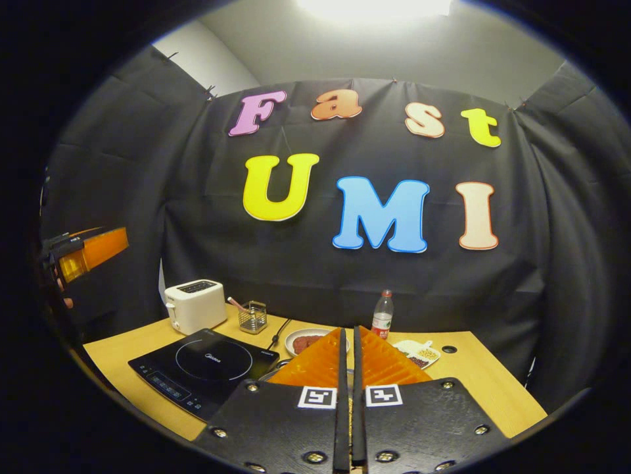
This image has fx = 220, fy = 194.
Could you estimate how far point 476,279 is from the camera?
Roughly 611 mm
Along the viewing direction, how far away is point 318,201?
Roughly 806 mm
i need the depth for point 378,179
Roughly 749 mm
Need depth of point 322,149 from the camera.
Roughly 813 mm
Find the distance between point 476,279 and point 208,269.
Roughly 1156 mm
Say how far point 474,288 is from point 322,149.
Roughly 888 mm
